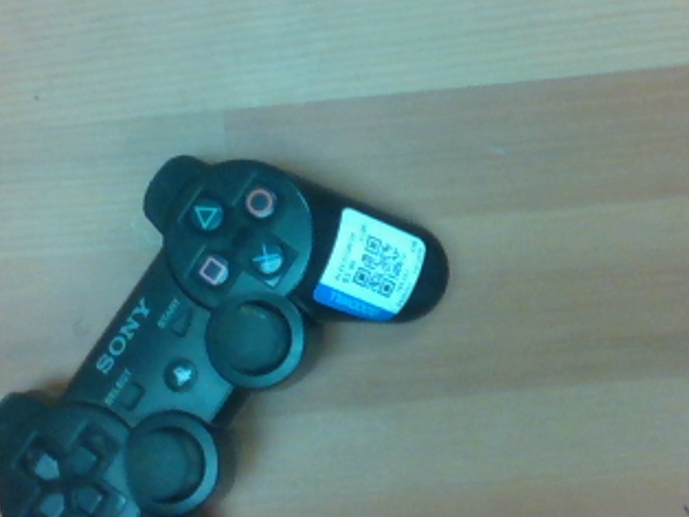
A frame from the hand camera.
What is the direct line distance between the surface at (218, 147) and the surface at (578, 220), in millimetres? Digits only. 118
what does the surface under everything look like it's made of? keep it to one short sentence it looks like light brown wood.
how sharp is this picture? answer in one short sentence it's a bit soft and grainy, with small text hard to read.
What distance is there between the gamepad at (207, 369) and the surface at (213, 320), in millimetres? Digits only. 15
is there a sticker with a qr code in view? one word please yes
